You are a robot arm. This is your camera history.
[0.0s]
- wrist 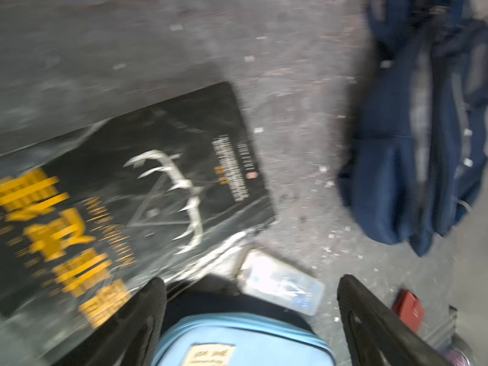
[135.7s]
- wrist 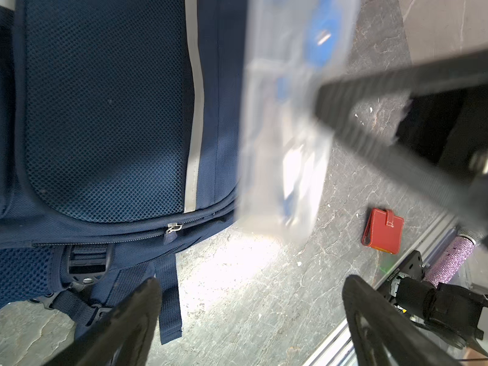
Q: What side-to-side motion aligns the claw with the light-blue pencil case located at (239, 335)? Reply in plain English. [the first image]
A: Looks like 0.011 m left.
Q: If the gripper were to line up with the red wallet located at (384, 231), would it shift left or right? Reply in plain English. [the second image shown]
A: Right, as far as I can tell.
